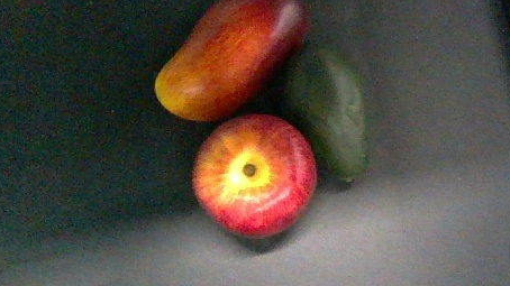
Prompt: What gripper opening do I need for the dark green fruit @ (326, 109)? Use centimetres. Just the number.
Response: 4.6

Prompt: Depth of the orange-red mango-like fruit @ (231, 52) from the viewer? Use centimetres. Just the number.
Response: 27.8

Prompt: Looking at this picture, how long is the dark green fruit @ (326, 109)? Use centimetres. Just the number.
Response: 8.0

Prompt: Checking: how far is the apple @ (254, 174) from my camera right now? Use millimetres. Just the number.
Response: 254

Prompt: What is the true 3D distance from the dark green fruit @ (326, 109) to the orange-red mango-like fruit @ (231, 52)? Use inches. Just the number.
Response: 2.7

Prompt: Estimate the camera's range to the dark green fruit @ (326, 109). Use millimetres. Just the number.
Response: 278

